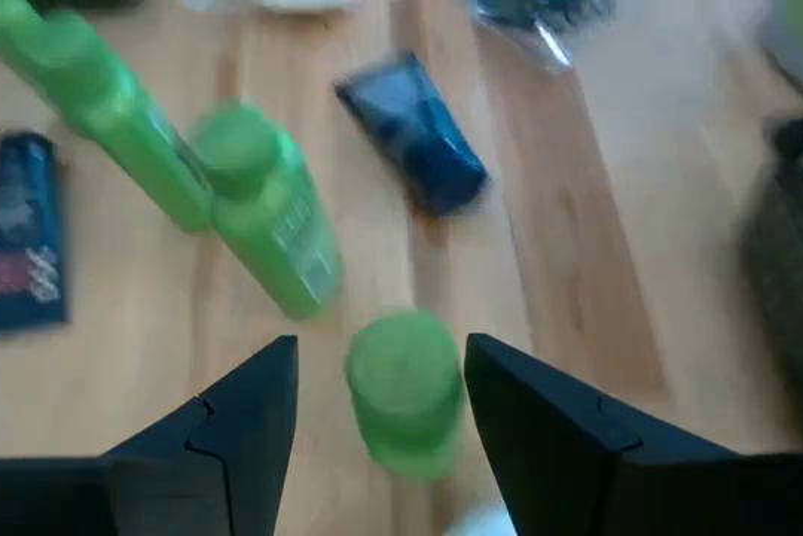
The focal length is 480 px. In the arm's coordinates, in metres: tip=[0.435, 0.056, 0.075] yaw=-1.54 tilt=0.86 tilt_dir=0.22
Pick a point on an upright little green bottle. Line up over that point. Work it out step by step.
Upright little green bottle: pixel (402, 395)
Where the gripper would land: (391, 350)
Offset right in the image ≈ 0.003 m
Offset up in the image ≈ -0.014 m
Image right, in the arm's axes = (cos(yaw), sin(yaw)) = (cos(-1.54), sin(-1.54)) = (0.031, -1.000)
Image up, in the arm's axes = (-sin(yaw), cos(yaw)) = (1.000, 0.031)
Move = offset right * image right + offset up * image up = 0.003 * (0.031, -1.000) + (-0.014) * (1.000, 0.031) = (-0.014, -0.003) m
Goal = tip + move = (0.435, 0.056) + (-0.014, -0.003) = (0.421, 0.053) m
Distance to move = sqrt((-0.014)^2 + (-0.003)^2) = 0.014 m
Lined up already (within 0.02 m)? 0.014 < 0.02, so yes
